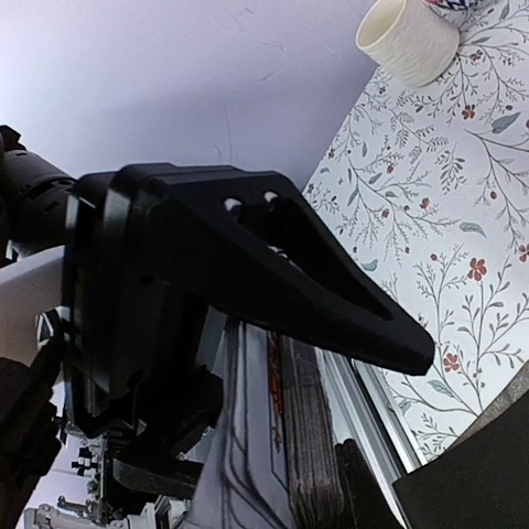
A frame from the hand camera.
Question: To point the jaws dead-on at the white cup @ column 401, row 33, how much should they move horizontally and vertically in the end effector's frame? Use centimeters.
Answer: right by 10 and up by 16

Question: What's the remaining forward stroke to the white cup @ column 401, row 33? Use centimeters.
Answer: 34

